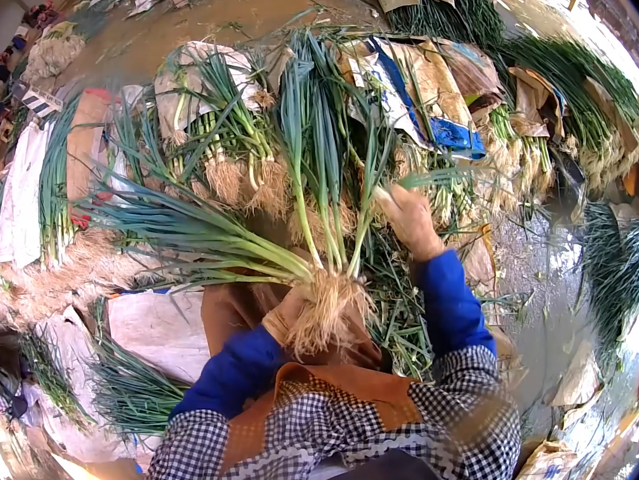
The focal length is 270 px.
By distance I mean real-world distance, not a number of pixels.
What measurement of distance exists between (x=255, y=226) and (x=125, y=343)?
0.815 m

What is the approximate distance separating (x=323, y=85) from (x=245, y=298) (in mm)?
570

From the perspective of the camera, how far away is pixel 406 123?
1.981 ft

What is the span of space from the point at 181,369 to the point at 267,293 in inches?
25.36

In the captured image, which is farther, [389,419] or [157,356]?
[157,356]

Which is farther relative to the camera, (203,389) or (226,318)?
(226,318)

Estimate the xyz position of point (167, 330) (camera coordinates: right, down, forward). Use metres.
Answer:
(-0.575, 0.353, 0.867)

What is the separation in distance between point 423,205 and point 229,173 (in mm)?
382

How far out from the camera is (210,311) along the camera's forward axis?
534mm

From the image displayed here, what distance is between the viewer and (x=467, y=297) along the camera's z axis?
0.383 m

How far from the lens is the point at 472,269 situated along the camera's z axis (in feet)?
2.779

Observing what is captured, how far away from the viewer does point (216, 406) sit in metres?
0.326

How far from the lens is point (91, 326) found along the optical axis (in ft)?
2.934

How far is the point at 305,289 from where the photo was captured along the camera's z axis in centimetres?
41.7

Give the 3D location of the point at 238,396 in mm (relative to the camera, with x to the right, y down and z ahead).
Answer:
(-126, 257, 370)

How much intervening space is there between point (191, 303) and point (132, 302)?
312mm

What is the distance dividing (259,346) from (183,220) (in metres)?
0.362

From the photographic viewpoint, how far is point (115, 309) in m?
0.877

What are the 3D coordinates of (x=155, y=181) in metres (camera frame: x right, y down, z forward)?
(-0.420, -0.156, 0.588)

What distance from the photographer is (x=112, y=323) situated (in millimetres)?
874

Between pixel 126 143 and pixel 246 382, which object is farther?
pixel 126 143

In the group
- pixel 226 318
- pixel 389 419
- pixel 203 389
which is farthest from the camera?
pixel 226 318

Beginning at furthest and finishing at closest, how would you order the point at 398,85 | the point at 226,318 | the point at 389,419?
the point at 398,85 → the point at 226,318 → the point at 389,419
